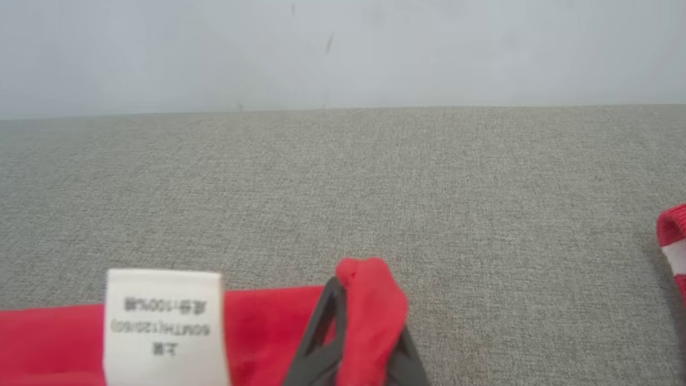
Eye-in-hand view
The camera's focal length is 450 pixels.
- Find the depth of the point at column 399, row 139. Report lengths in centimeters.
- Roughly 29.8 centimeters.
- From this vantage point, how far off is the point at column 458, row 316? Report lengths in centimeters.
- Roughly 17.1 centimeters.
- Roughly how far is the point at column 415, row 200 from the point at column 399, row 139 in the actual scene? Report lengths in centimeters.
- Roughly 7.3 centimeters.
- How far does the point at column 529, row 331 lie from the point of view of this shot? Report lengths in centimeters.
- Roughly 16.1 centimeters.
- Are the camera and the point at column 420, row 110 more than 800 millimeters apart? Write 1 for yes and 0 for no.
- 0
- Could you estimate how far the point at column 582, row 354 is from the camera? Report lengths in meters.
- Roughly 0.150 meters.
